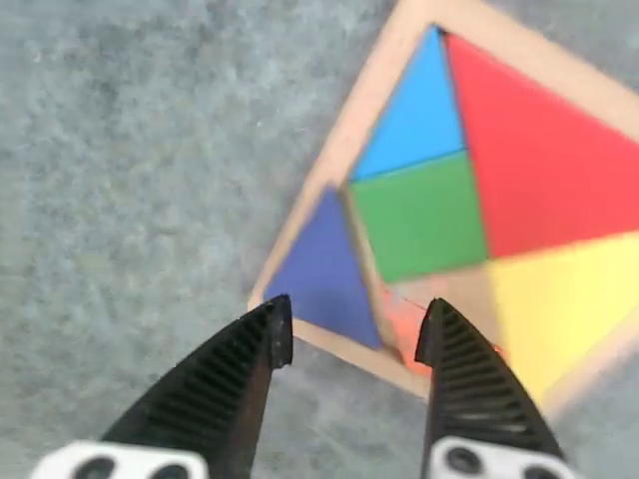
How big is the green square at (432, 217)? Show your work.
Real size ≈ 3.7 cm
Edge pixels: (368, 235), (477, 205)
Size in pixels = √((477 - 368)² + (235 - 205)²) = 113 px
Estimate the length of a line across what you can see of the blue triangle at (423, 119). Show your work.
Real size ≈ 2.6 cm
Edge pixels: (390, 101), (462, 141)
Size in pixels = √((462 - 390)² + (141 - 101)²) = 82 px
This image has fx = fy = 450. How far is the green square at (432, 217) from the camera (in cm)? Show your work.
Depth = focal length × real size / size in pixels = 450 × 3.7 / 113 = 14.7 cm
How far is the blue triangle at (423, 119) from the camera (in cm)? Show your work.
Depth = focal length × real size / size in pixels = 450 × 2.6 / 82 = 14.3 cm
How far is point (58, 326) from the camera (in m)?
0.191
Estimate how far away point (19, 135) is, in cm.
15.2
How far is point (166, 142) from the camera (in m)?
0.151
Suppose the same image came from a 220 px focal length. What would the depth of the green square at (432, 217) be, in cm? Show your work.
Depth = focal length × real size / size in pixels = 220 × 3.7 / 113 = 7.2 cm
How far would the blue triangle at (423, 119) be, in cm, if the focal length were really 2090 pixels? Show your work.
Depth = focal length × real size / size in pixels = 2090 × 2.6 / 82 = 66.3 cm
